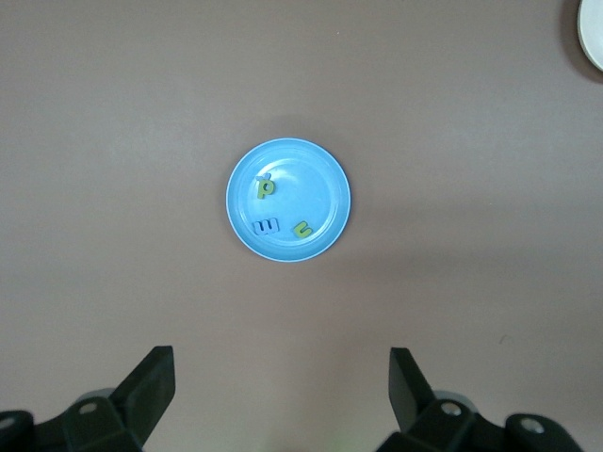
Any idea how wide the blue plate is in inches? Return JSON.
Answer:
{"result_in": 8}
